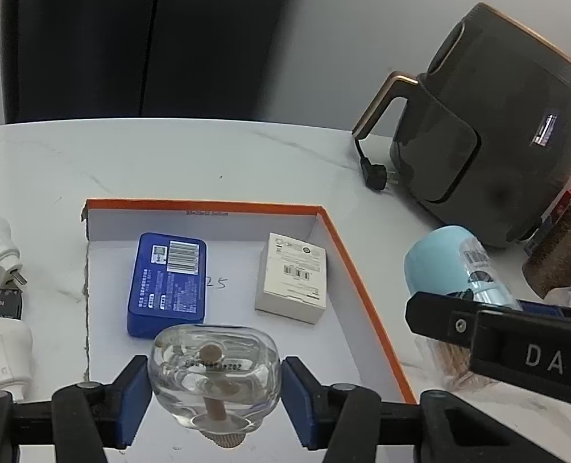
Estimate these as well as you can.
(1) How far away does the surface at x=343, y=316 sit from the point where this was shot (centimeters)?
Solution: Around 38.3 cm.
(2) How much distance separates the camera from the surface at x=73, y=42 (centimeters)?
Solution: Around 106.0 cm.
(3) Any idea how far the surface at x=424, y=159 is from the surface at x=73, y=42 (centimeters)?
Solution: Around 105.5 cm.
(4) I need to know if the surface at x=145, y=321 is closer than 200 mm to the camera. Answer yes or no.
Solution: No.
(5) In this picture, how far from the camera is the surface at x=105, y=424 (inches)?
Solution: Around 3.6 in.
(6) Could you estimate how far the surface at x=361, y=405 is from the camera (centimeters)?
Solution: Around 9.3 cm.
